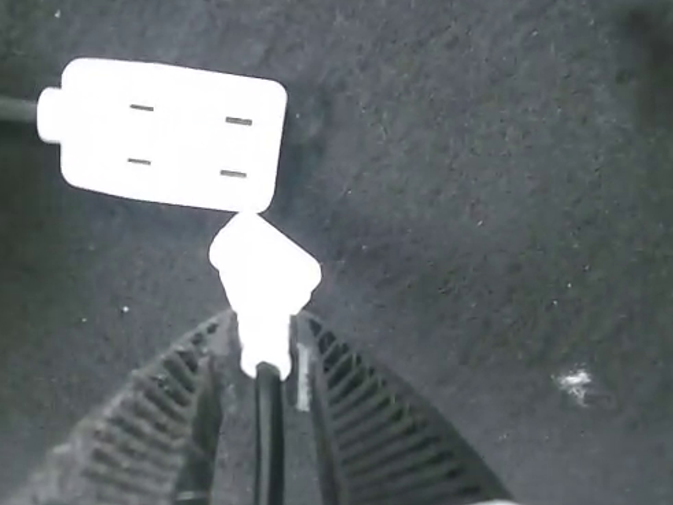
1. I'd like to know how much farther pixel (485, 401) is than pixel (206, 6) from where the camera is. Round it. Tell me briefly.
About 3 centimetres.
